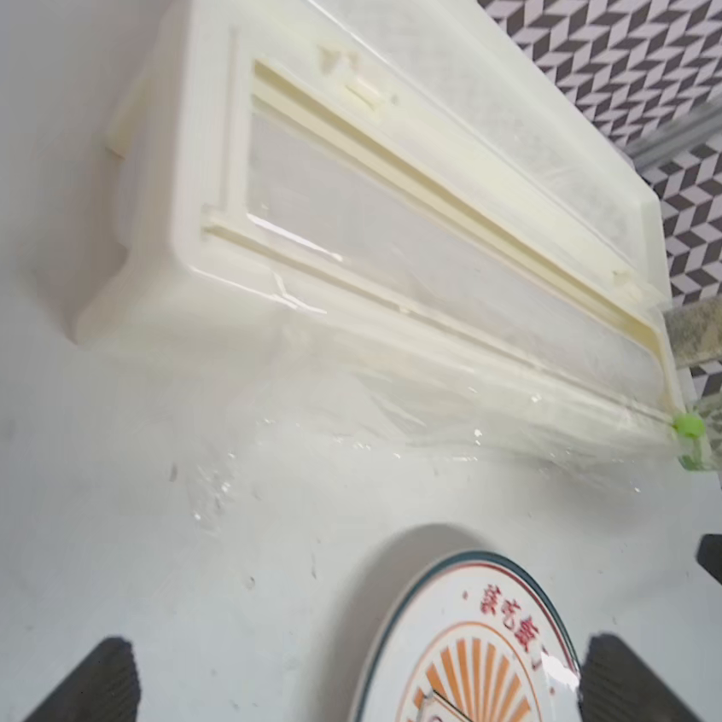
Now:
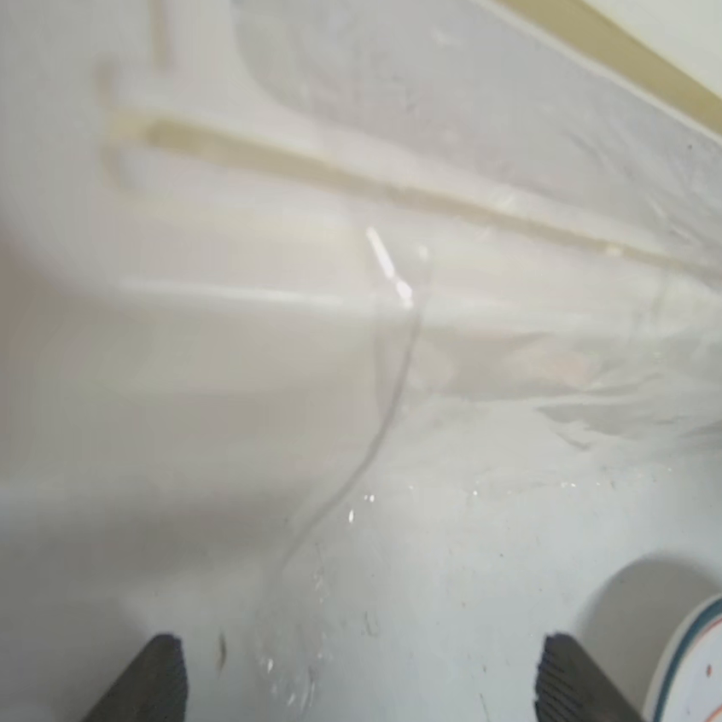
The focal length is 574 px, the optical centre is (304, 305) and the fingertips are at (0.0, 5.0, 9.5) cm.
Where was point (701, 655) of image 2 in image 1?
[461, 584]
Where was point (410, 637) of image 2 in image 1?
[277, 506]
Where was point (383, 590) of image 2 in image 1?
[267, 476]
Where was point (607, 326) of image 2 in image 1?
[379, 336]
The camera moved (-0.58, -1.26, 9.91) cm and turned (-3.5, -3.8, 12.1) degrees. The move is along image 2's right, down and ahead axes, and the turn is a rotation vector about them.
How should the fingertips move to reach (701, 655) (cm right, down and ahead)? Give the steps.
In image 1: (461, 584)
Lens distortion: small
With the camera's turn undone = (461, 584) rotated by (3.5, 3.8, -12.1) degrees = (550, 506)
Disparity in x = 550 - 701 = -151 px
Pixels from centre = 550 - 304 = 246 px
Depth = (focal length · move right - pixels from centre · move ahead) / disparity = (574 · (-0.58) - 246 · 9.91) / (-151) = (-332.92 - 2437.86) / (-151) = -2770.78 / (-151) = 18.3 cm
Right of the camera ≈ 12.6 cm
Down from the camera ≈ 10.5 cm
Offset = (right, down, depth) - fingertips = (12.6, 10.5, 18.3) - (0.0, 5.0, 9.5) = (12.6, 5.5, 8.8) cm
Between the fingers? no
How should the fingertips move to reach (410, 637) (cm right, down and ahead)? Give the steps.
In image 1: (277, 506)
Lens distortion: small
With the camera's turn undone = (277, 506) rotated by (3.5, 3.8, -12.1) degrees = (353, 465)
Disparity in y = 465 - 637 = -172 px
Pixels from centre = 465 - 305 = 160 px
Depth = (focal length · move down - pixels from centre · move ahead) / disparity = (574 · (-1.26) - 160 · 9.91) / (-172) = (-723.24 - 1585.6) / (-172) = -2308.84 / (-172) = 13.4 cm
Right of the camera ≈ 2.5 cm
Down from the camera ≈ 7.2 cm
Offset = (right, down, depth) - fingertips = (2.5, 7.2, 13.4) - (0.0, 5.0, 9.5) = (2.5, 2.2, 3.9) cm
Between the fingers? no
